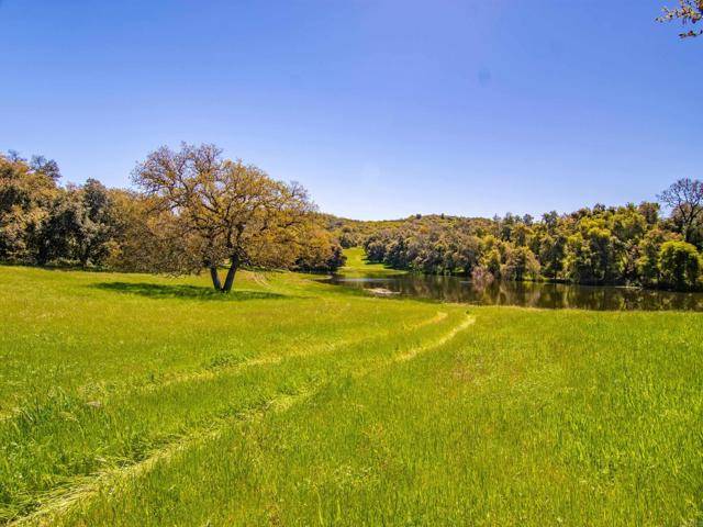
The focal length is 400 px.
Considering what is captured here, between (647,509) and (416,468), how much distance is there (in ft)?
10.3

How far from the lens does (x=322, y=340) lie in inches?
785

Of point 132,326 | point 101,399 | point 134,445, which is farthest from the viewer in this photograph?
point 132,326

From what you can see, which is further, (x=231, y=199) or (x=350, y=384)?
(x=231, y=199)

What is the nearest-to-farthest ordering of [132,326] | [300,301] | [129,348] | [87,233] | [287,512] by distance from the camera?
[287,512] → [129,348] → [132,326] → [300,301] → [87,233]

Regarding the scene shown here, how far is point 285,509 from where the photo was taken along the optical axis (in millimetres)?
5672

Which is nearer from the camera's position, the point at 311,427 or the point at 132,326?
the point at 311,427

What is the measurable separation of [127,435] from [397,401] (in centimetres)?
606

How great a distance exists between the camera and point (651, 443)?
7211 mm

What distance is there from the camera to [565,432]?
7.96 m

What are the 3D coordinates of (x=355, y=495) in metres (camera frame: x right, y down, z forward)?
(0.06, 3.44, 5.99)

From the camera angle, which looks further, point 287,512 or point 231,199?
point 231,199

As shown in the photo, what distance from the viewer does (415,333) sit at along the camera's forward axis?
22125 mm

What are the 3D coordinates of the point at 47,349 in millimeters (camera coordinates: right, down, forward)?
(-11379, 3230, 15164)

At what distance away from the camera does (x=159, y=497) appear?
609 cm

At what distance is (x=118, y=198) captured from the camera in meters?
68.7

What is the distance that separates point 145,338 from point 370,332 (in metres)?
11.4

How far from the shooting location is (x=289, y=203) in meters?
43.9

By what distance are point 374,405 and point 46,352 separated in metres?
12.6

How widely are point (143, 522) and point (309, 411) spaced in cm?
458

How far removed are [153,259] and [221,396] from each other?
34.8 meters

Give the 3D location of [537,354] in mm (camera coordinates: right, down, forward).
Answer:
(6756, 3288, 14688)

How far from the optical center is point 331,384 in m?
12.1
